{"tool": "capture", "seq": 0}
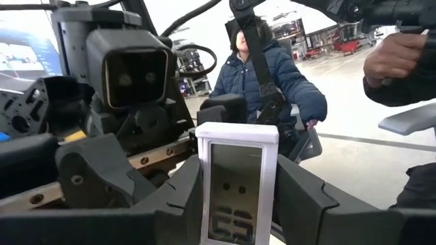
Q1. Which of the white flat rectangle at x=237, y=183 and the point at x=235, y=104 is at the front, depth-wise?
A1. the white flat rectangle at x=237, y=183

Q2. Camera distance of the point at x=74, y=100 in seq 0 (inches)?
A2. 8.5 in

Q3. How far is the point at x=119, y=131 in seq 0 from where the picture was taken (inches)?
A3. 6.2 in

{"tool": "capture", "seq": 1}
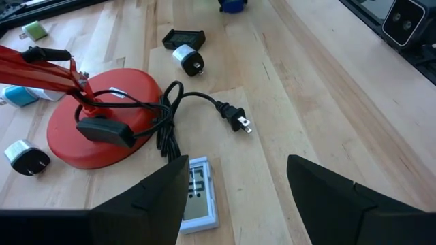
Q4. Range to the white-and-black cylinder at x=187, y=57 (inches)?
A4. 11.4 in

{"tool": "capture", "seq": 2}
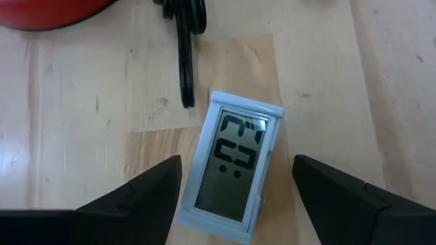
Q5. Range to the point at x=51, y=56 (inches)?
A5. 5.2 in

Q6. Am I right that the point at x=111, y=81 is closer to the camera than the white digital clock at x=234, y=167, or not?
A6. no

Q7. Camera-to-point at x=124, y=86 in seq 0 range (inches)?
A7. 6.2 in

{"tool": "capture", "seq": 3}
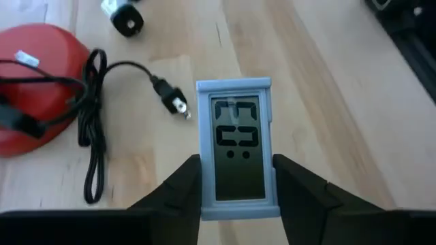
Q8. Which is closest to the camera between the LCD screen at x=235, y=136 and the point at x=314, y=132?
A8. the LCD screen at x=235, y=136

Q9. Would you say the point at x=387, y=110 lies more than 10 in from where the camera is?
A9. no

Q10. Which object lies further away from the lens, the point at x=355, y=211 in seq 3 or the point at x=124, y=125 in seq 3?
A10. the point at x=124, y=125 in seq 3

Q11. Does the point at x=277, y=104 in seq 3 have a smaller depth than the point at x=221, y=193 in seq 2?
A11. no

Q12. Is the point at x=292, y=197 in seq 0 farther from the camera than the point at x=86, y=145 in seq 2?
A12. no

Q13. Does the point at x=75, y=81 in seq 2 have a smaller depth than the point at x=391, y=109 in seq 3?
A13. yes

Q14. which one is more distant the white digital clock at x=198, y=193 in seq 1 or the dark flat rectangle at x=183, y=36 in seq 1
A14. the dark flat rectangle

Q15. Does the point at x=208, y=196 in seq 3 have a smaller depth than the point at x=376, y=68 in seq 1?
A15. yes

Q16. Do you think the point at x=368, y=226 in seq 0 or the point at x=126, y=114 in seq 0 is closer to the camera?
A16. the point at x=368, y=226 in seq 0

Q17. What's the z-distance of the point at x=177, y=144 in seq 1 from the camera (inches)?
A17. 9.6 in

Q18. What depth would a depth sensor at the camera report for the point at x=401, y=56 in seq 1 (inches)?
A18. 10.0 in

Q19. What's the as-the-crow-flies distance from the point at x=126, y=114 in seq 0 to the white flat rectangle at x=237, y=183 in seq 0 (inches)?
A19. 4.4 in

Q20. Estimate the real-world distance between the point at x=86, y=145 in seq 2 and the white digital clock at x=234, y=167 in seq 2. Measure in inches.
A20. 3.3 in

